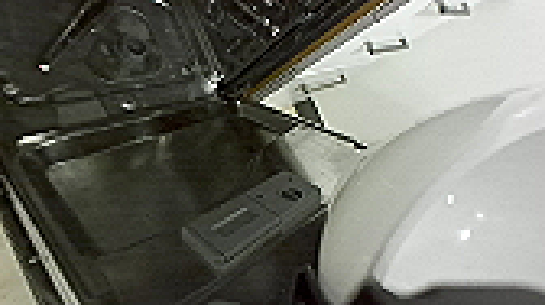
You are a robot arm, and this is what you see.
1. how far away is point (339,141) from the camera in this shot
62.7 centimeters or so.
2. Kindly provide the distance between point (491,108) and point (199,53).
About 82.1 centimeters apart.
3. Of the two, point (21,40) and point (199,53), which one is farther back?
Looks like point (199,53).
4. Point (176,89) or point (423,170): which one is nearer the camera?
Point (423,170) is closer to the camera.
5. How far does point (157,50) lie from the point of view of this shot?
Roughly 84.0 centimeters from the viewpoint.
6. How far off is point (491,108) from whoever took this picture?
Approximately 19.8 centimeters.
